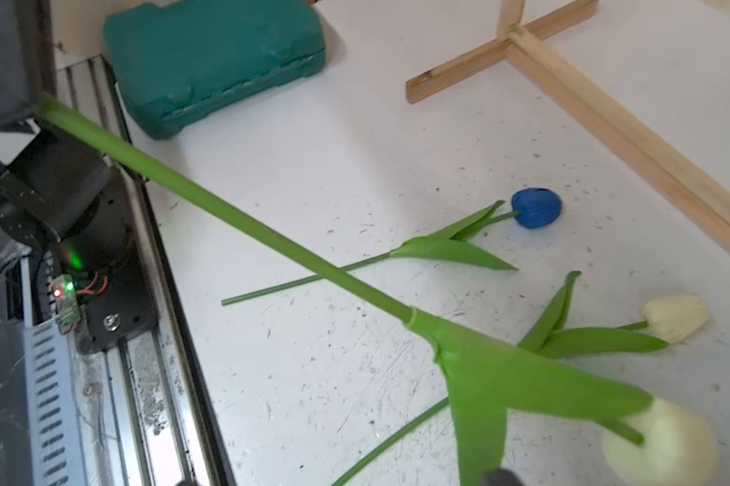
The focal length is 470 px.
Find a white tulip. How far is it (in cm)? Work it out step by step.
Location: (676, 316)
Opposite edges: (648, 324), (709, 313)
Size in pixels = sqrt((709 - 648)^2 + (324 - 313)^2) = 62 px
True size ≈ 4.8 cm
Distance = focal length * true size / size in pixels = 470 * 4.8 / 62 = 36.4 cm
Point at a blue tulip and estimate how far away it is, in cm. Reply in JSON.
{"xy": [537, 206], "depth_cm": 41.8}
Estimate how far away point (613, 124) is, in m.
0.45
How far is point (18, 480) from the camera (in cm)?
37.2
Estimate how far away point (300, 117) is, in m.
0.55
